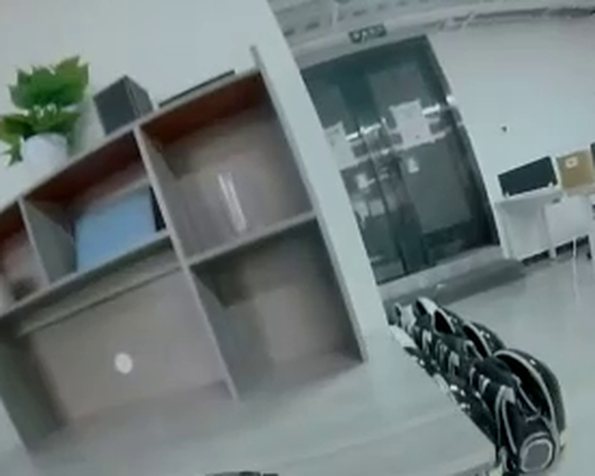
Q1. Which one is deeper in the image, the point at (343,100) or the point at (184,7)?
(A) the point at (184,7)
(B) the point at (343,100)
A1. B

Q2. What distance is the point at (412,283) from the camera at?
(A) 3.15 m
(B) 6.48 m
A2. A

Q3. How much is the distance from the point at (39,203) to the point at (402,315)?
(A) 0.90 m
(B) 1.83 m
(C) 1.28 m
A3. B

Q4. Please determine whether the point at (143,117) is closer to the camera than the point at (402,315).
(A) Yes
(B) No
A4. A

Q5. What distance separates the point at (143,117) from the point at (548,350)?
(A) 2.10 m
(B) 3.22 m
A5. A

Q6. Could you figure out which of the point at (548,350) and the point at (39,203) is farther away?
(A) the point at (39,203)
(B) the point at (548,350)
A6. B

Q7. What's the spatial distance between the point at (343,100) and the point at (412,283)?
(A) 1.94 m
(B) 3.57 m
A7. A

